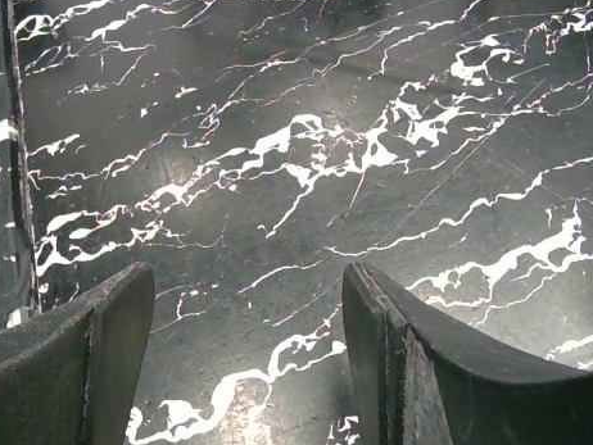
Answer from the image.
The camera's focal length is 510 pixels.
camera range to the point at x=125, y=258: 326 mm
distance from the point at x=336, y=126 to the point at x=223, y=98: 86 mm
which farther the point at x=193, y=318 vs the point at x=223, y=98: the point at x=223, y=98
